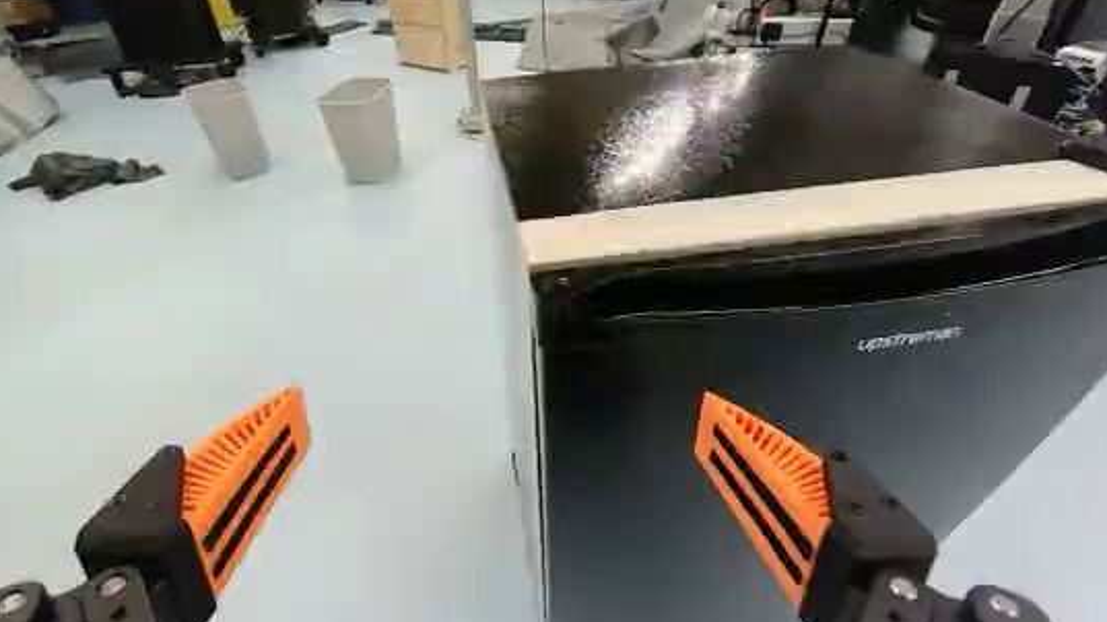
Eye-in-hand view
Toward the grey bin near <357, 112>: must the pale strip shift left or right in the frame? left
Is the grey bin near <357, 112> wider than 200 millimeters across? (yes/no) yes
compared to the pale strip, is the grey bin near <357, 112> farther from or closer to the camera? farther
